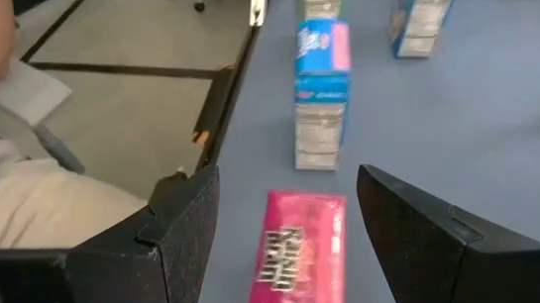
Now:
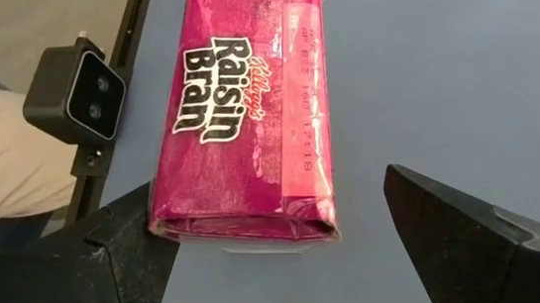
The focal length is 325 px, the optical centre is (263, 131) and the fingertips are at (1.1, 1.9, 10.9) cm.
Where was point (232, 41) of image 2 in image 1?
[293, 229]
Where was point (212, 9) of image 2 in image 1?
[283, 207]
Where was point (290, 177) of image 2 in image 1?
out of view
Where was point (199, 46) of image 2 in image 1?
[275, 229]
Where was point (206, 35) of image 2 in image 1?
[279, 223]
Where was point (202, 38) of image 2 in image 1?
[276, 225]
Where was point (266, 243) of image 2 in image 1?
out of view
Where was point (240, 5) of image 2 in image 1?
[299, 206]
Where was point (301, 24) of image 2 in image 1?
[332, 222]
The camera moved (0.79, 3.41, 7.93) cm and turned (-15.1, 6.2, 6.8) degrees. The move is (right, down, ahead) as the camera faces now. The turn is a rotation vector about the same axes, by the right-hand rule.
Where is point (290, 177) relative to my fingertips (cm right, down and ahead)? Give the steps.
Match in image 1: out of view, so can't triangulate
Depth by eye ≈ 7.6 cm
Right of the camera = (x - centre x) * depth / focal length = (290 - 263) * 7.6 / 325 = 0.6 cm
Down from the camera = (y - centre y) * depth / focal length = (177 - 131) * 7.6 / 325 = 1.1 cm
Offset = (right, down, depth) - fingertips = (0.6, 1.1, 7.6) - (1.1, 1.9, 10.9) = (-0.5, -0.8, -3.3) cm
Between the fingers? no
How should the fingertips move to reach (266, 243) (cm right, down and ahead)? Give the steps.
Match in image 1: out of view, so can't triangulate
Depth by eye ≈ 9.2 cm
Right of the camera = (x - centre x) * depth / focal length = (266 - 263) * 9.2 / 325 = 0.1 cm
Down from the camera = (y - centre y) * depth / focal length = (243 - 131) * 9.2 / 325 = 3.2 cm
Offset = (right, down, depth) - fingertips = (0.1, 3.2, 9.2) - (1.1, 1.9, 10.9) = (-1.0, 1.3, -1.7) cm
Between the fingers? yes
